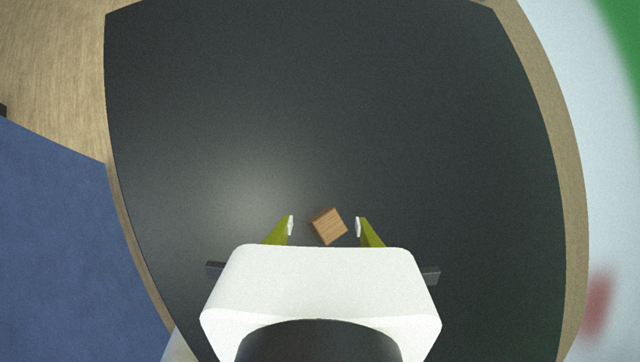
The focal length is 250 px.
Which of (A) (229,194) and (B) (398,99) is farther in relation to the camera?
(B) (398,99)

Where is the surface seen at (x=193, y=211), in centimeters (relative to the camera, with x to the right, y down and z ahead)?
(-12.7, 3.1, 23.1)

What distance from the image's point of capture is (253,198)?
253 mm

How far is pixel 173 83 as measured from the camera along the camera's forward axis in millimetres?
235

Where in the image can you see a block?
(326,225)

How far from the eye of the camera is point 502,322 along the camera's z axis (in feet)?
1.250

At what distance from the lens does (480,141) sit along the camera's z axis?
0.391 metres

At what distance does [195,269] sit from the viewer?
0.736 feet

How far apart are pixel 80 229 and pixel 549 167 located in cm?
129.7

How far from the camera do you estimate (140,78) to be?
0.221 m

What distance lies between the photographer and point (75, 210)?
43.2 cm

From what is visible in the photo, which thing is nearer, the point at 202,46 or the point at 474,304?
the point at 202,46

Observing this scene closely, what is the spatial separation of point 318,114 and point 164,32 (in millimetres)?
225

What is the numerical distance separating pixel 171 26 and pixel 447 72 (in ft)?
1.443

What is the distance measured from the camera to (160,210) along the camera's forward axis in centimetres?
21.9

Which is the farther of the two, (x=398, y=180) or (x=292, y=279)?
(x=398, y=180)

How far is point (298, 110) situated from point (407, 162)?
15.8 cm

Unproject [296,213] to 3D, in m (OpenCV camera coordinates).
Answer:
(-0.025, 0.035, 0.266)
